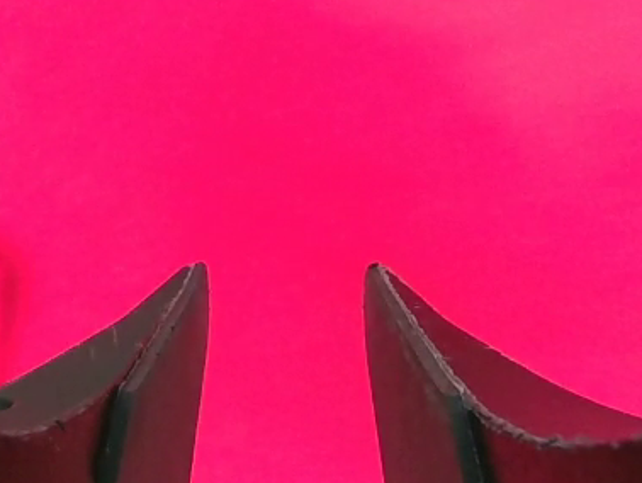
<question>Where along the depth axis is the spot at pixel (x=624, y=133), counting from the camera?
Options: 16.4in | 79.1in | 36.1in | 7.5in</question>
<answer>7.5in</answer>
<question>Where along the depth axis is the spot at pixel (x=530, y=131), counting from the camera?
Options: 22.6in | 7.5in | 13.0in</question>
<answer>7.5in</answer>
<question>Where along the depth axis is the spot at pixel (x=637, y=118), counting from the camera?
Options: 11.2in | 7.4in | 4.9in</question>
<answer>7.4in</answer>
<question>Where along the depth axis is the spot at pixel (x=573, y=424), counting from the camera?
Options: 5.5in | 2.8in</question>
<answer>2.8in</answer>
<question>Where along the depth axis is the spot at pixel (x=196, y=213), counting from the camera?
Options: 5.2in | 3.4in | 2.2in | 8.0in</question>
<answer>8.0in</answer>
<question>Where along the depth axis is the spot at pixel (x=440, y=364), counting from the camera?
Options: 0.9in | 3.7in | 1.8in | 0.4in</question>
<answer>3.7in</answer>
